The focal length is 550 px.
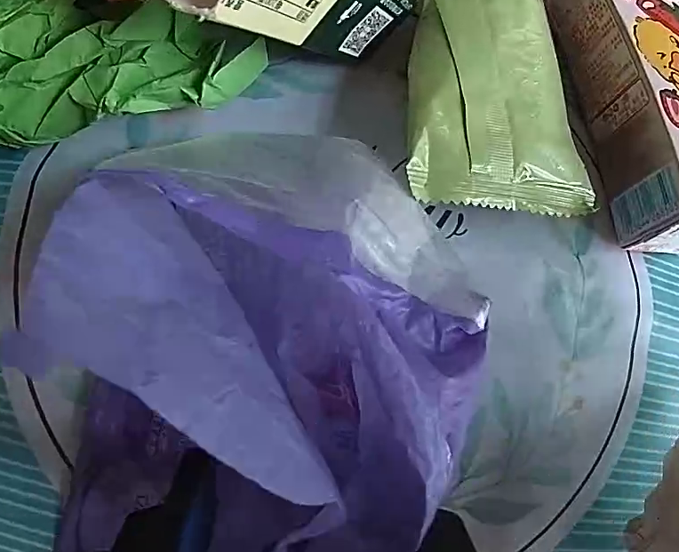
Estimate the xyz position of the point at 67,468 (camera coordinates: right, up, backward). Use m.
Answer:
(-0.068, -0.048, -0.119)

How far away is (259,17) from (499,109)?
71 millimetres

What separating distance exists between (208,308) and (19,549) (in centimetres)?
9.1

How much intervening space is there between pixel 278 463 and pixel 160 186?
0.052 meters

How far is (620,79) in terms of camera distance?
155 millimetres

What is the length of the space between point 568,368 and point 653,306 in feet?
0.146

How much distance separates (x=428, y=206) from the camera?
15.6cm

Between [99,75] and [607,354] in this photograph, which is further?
[607,354]

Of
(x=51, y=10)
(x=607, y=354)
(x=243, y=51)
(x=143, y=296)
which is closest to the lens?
(x=143, y=296)

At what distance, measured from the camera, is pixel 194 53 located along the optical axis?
132 mm

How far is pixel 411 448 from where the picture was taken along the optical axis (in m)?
0.084

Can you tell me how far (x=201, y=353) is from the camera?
0.278ft

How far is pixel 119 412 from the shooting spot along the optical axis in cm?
11.9

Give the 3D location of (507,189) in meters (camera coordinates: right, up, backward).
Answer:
(0.045, 0.023, -0.139)

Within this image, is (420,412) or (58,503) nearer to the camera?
(420,412)

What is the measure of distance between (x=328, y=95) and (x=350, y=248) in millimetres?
84

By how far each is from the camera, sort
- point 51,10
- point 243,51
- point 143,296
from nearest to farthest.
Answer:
point 143,296 → point 51,10 → point 243,51

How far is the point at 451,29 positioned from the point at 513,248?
6.7 centimetres

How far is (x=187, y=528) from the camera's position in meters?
0.083

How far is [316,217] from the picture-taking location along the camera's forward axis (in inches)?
3.81

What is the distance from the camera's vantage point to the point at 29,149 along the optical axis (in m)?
0.139

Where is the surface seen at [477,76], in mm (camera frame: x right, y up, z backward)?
(39, 55, -141)
